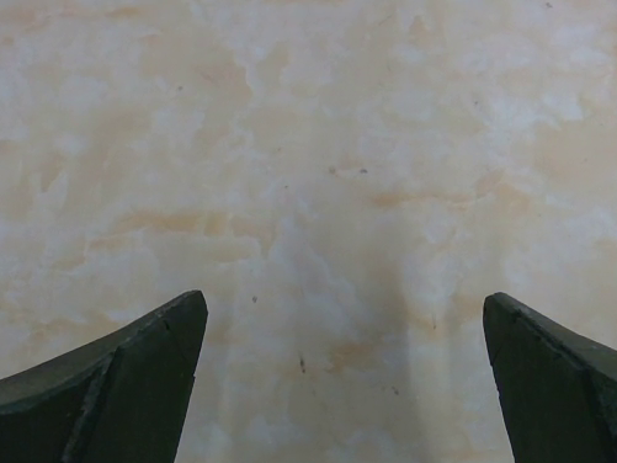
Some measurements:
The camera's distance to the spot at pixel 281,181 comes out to 0.226 m.
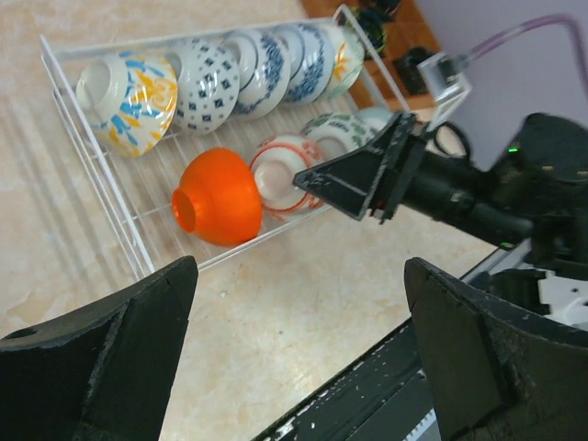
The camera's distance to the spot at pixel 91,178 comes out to 0.437 m.
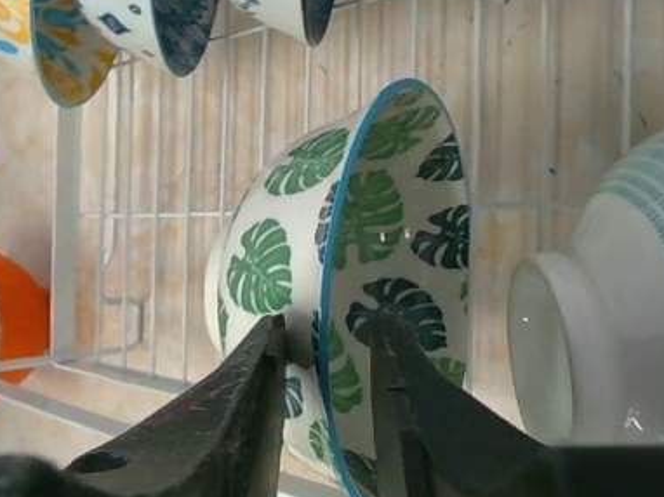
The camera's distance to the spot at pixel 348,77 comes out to 0.333 m.
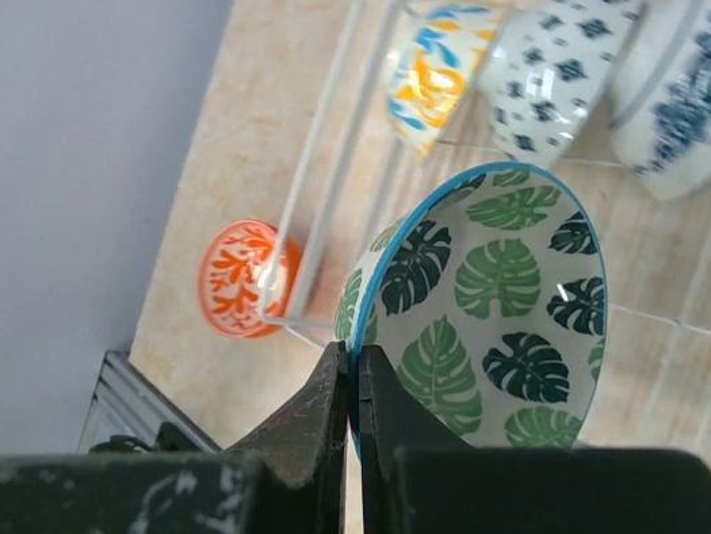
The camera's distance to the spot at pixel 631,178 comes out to 0.358 m.
